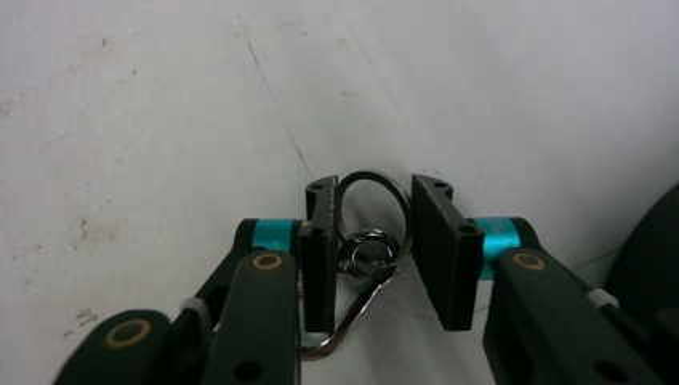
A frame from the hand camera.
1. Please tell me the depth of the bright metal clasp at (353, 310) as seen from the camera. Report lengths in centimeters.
11.0 cm
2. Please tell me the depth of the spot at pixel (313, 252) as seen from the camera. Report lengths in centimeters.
7.1 cm
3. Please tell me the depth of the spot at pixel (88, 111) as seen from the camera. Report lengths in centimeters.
13.9 cm
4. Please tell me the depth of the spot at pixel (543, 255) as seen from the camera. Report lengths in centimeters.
6.8 cm
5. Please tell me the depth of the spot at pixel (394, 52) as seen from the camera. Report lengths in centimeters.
11.8 cm
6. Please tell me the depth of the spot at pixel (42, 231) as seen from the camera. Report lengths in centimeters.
13.6 cm
